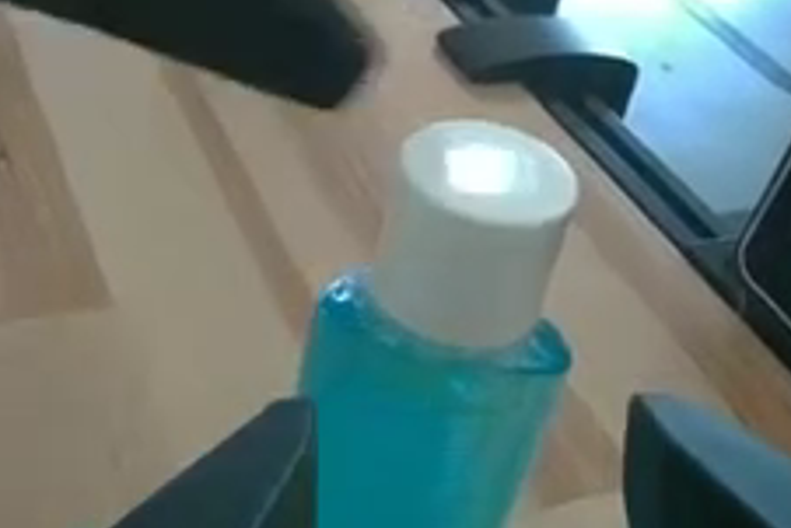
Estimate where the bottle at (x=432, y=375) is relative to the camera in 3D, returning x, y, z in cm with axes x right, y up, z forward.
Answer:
(0.6, -1.8, 14.1)
